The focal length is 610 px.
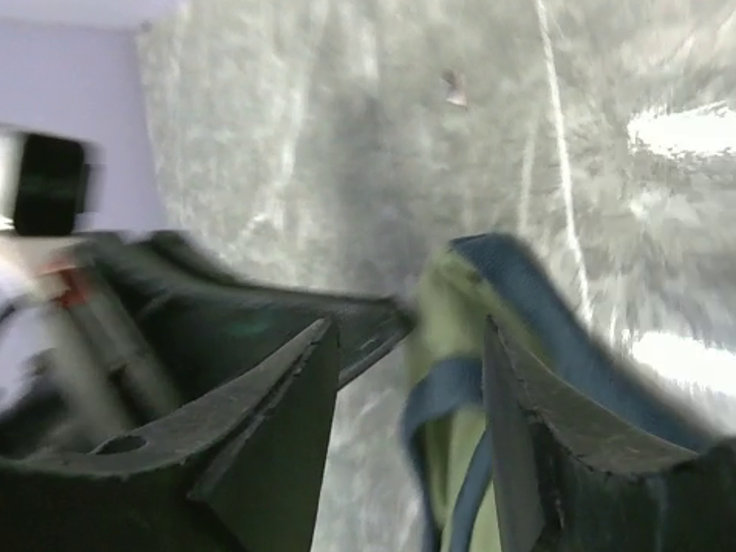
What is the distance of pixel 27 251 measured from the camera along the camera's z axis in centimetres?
24.0

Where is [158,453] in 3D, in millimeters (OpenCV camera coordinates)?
(-24, 20, 72)

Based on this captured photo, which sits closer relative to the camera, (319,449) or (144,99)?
(319,449)

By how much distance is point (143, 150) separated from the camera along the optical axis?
68.3 centimetres

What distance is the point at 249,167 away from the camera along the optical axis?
407mm

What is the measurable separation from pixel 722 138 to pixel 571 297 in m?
0.068

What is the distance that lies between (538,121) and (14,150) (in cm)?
19.3

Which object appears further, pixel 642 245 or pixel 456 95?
pixel 456 95

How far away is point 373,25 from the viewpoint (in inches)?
9.91

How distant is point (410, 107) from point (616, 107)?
98mm

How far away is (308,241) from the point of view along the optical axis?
351mm

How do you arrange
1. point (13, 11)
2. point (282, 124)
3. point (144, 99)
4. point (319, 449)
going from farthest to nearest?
1. point (144, 99)
2. point (13, 11)
3. point (282, 124)
4. point (319, 449)

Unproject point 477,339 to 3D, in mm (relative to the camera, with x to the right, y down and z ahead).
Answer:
(38, 22, 209)

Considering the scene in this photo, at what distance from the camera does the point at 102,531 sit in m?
0.054

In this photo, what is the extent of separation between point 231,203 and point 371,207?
0.657 feet

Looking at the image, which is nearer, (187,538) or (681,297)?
(187,538)

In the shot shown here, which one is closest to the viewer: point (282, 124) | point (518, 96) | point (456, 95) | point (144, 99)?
point (518, 96)

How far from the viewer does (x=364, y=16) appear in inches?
10.09

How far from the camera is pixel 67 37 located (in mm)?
629

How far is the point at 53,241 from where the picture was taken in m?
0.252

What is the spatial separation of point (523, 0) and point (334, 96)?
130 mm

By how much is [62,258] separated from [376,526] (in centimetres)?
22.0

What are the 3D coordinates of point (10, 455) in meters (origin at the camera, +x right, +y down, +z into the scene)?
(-0.135, 0.068, 0.246)
